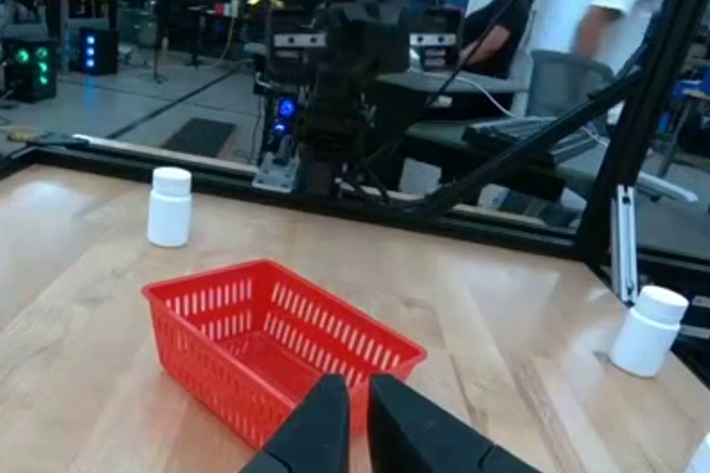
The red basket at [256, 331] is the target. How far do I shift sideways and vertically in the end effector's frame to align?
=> Left: 4.5 centimeters, then down: 12.6 centimeters
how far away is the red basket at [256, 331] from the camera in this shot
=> About 44.7 centimeters
